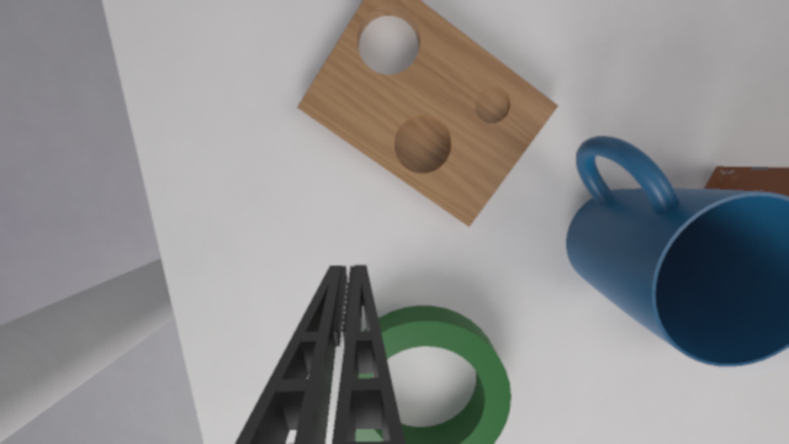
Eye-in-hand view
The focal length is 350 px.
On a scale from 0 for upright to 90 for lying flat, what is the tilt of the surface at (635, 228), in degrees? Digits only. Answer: 2
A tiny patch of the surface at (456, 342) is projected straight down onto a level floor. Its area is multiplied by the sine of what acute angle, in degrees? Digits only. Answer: 90
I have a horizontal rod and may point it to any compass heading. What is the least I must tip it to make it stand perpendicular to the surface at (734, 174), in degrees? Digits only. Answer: 0
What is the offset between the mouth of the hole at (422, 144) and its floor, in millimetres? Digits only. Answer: 11
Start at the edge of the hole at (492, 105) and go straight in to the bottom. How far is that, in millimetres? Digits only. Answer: 4
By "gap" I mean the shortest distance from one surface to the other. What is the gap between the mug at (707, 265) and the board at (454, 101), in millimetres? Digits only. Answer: 25
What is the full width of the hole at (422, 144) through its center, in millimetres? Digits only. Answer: 34
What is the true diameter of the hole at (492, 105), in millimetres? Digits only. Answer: 21
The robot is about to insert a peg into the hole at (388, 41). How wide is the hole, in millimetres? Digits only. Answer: 36
